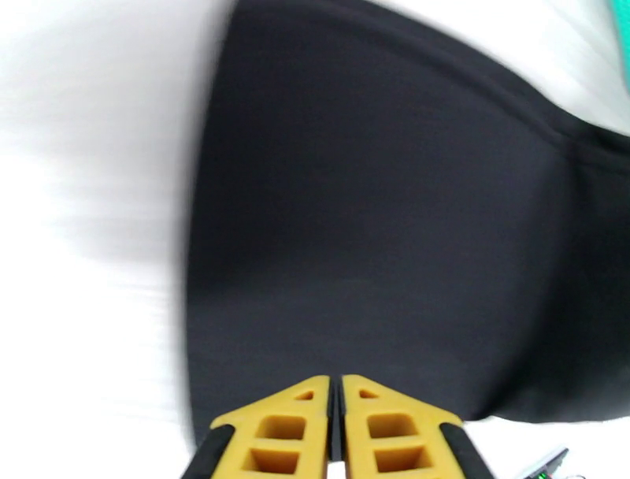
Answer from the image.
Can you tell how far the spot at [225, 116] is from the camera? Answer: 11.8 centimeters
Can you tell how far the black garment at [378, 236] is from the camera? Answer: 14.6 centimeters
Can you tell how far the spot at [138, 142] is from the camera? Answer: 11.1 centimeters
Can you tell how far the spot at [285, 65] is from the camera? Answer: 12.0 centimeters
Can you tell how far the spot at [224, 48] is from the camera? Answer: 11.2 centimeters
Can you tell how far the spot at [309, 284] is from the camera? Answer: 14.1 centimeters
